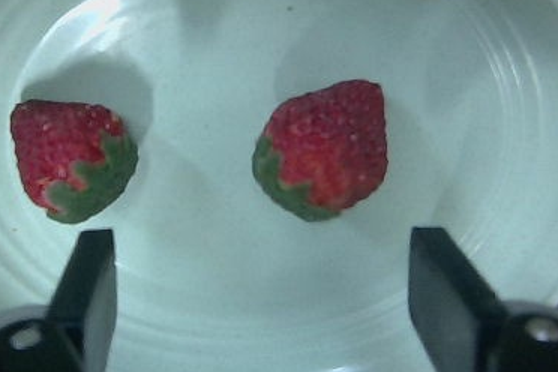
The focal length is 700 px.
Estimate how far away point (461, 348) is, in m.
0.121
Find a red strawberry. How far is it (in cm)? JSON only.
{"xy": [318, 162], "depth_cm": 17.5}
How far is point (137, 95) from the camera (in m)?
0.190
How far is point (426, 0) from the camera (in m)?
0.164
